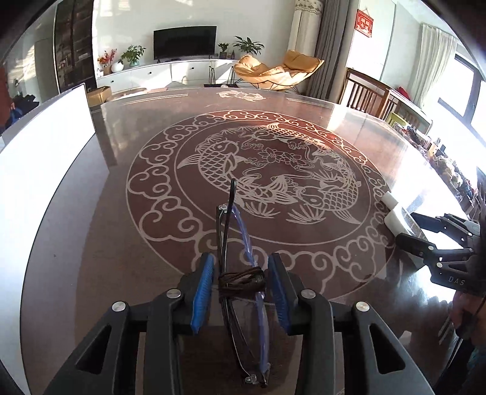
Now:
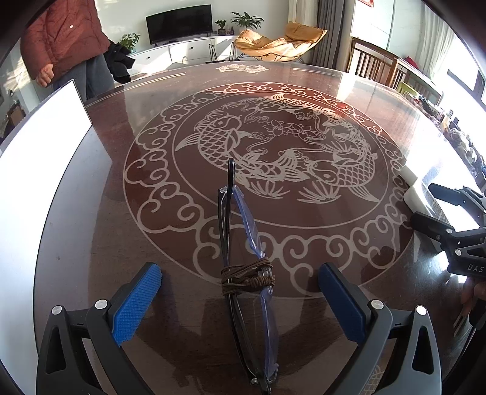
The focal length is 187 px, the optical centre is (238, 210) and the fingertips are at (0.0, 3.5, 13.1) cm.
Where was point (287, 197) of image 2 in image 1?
[278, 217]
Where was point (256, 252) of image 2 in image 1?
[250, 263]
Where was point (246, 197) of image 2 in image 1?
[242, 215]
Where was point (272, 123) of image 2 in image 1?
[266, 150]
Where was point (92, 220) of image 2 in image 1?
[91, 224]
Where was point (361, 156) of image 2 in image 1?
[345, 183]
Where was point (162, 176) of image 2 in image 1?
[165, 190]
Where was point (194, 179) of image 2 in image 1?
[194, 195]
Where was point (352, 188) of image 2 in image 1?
[336, 211]
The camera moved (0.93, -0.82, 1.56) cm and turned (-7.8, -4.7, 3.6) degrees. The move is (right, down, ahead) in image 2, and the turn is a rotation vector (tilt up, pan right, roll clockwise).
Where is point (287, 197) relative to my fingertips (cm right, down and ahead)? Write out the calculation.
Match in image 1: (278, 217)
Lens distortion: small
Without the rotation = (278, 217) rotated by (7.8, 4.7, -3.6) degrees = (294, 188)
Parallax in y = 188 - 197 = -9 px, too small to triangulate
Estimated depth: about 14.7 cm
Right of the camera = (x - centre x) * depth / focal length = (287 - 238) * 14.7 / 187 = 3.9 cm
Down from the camera = (y - centre y) * depth / focal length = (197 - 210) * 14.7 / 187 = -1.0 cm
From the fingertips = (right, down, depth) - fingertips = (3.9, -1.0, 14.7) - (0.0, 3.5, 13.1) = (3.9, -4.5, 1.6) cm
Between the fingers? no
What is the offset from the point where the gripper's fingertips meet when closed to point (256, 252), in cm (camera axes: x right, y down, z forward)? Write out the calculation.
Match in image 1: (250, 263)
Lens distortion: small
Without the rotation = (250, 263) rotated by (7.8, 4.7, -3.6) degrees = (267, 235)
Parallax in y = 235 - 252 = -17 px
Pixels from centre = 235 - 210 = 25 px
Depth = (focal length * move down - pixels from centre * move ahead) / parallax = (187 * (-0.82) - 25 * 1.56) / (-17) = (-153.34 - 39) / (-17) = -192.34 / (-17) = 11.3 cm
Right of the camera = (x - centre x) * depth / focal length = (256 - 238) * 11.3 / 187 = 1.1 cm
Down from the camera = (y - centre y) * depth / focal length = (252 - 210) * 11.3 / 187 = 2.5 cm
From the fingertips = (right, down, depth) - fingertips = (1.1, 2.5, 11.3) - (0.0, 3.5, 13.1) = (1.1, -1.0, -1.8) cm
Between the fingers? maybe
